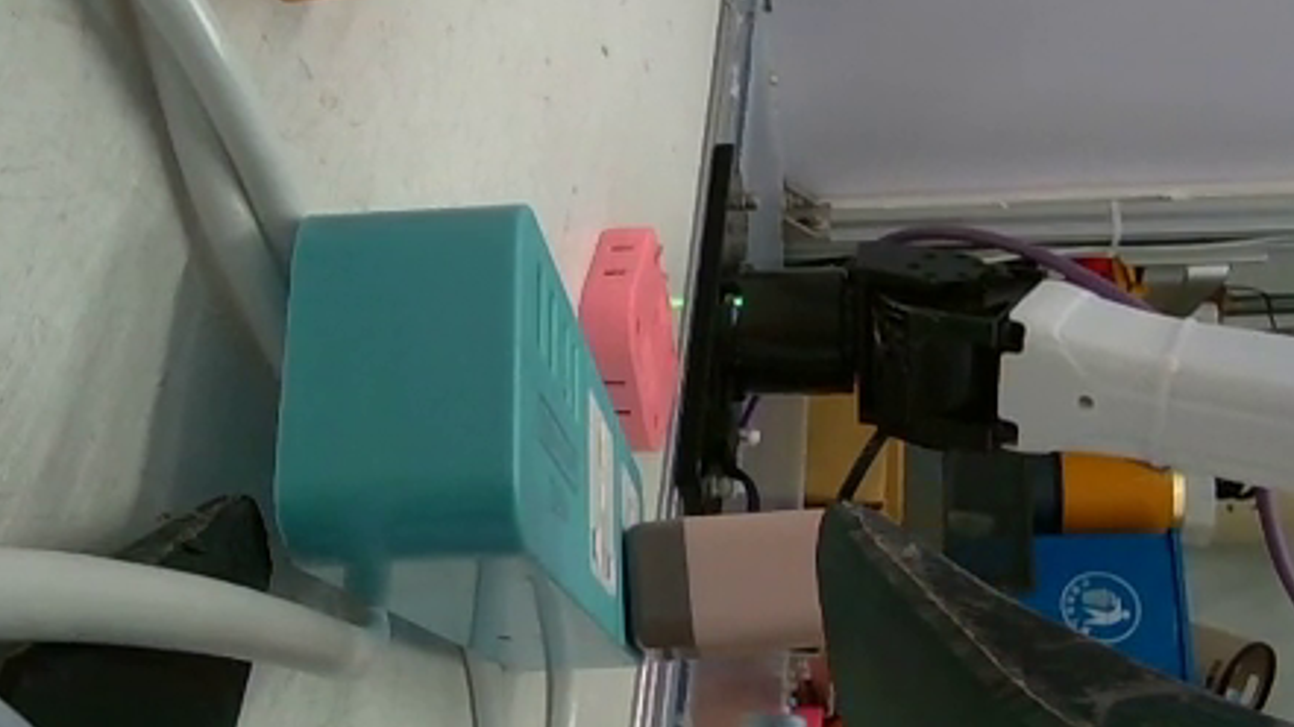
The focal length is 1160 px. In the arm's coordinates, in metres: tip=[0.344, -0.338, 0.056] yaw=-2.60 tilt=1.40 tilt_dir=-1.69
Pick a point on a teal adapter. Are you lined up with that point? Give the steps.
Teal adapter: at (456, 467)
Where the gripper would land if it went straight down: (532, 528)
Error right in the picture ≈ -0.011 m
Error up in the picture ≈ 0.008 m
Picture right, in the arm's axes = (cos(yaw), sin(yaw)) = (cos(-2.60), sin(-2.60)) = (-0.857, -0.516)
Picture up, in the arm's axes = (-sin(yaw), cos(yaw)) = (0.516, -0.857)
Move = error right * picture right + error up * picture up = -0.011 * (-0.857, -0.516) + 0.008 * (0.516, -0.857) = (0.014, -0.001) m
New position = tip + move = (0.344, -0.338) + (0.014, -0.001) = (0.358, -0.339) m
Length of the move = sqrt(0.014^2 + (-0.001)^2) = 0.014 m
Lined up (within 0.02 m)? 0.014 < 0.02, so yes
